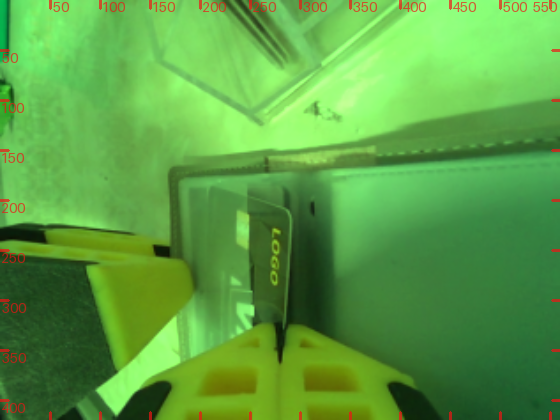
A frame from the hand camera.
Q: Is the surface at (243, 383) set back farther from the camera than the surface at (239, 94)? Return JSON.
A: {"estimate": false}
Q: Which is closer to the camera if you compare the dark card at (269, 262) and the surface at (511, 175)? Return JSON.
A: {"estimate": "surface at (511, 175)"}
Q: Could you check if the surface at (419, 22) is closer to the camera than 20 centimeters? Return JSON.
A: {"estimate": true}
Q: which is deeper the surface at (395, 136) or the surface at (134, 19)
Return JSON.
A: {"estimate": "surface at (134, 19)"}
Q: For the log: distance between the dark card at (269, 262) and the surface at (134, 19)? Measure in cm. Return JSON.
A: {"estimate_cm": 16}
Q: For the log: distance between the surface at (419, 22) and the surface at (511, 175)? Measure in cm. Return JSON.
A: {"estimate_cm": 4}
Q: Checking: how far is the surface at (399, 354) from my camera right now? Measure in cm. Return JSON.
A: {"estimate_cm": 9}
